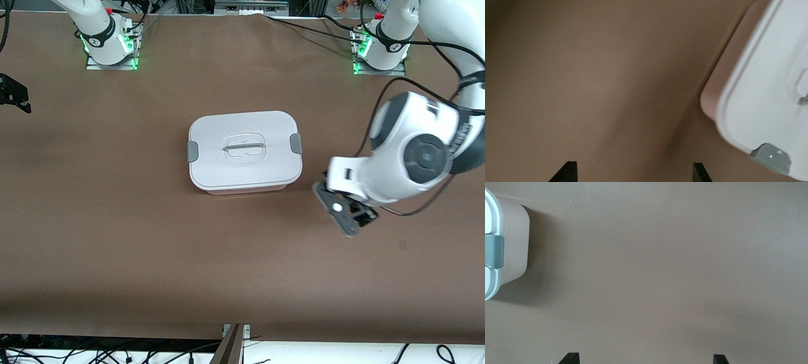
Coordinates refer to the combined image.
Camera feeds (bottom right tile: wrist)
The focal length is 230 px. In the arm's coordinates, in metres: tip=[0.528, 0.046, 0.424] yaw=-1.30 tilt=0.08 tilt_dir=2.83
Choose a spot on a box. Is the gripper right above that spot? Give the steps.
Box: pixel (487, 247)
Where the gripper would land: (664, 271)
Error right in the picture ≈ -0.332 m
Error up in the picture ≈ 0.070 m
Picture right, in the arm's axes = (cos(yaw), sin(yaw)) = (cos(-1.30), sin(-1.30)) = (0.267, -0.964)
Picture up, in the arm's axes = (-sin(yaw), cos(yaw)) = (0.964, 0.267)
Move = error right × picture right + error up × picture up = -0.332 × (0.267, -0.964) + 0.070 × (0.964, 0.267) = (-0.021, 0.339) m
Goal = tip + move = (0.528, 0.046) + (-0.021, 0.339) = (0.507, 0.385) m
Length of the move = √((-0.021)² + 0.339²) = 0.340 m
Lined up (within 0.02 m)? 0.340 ≥ 0.02, so no
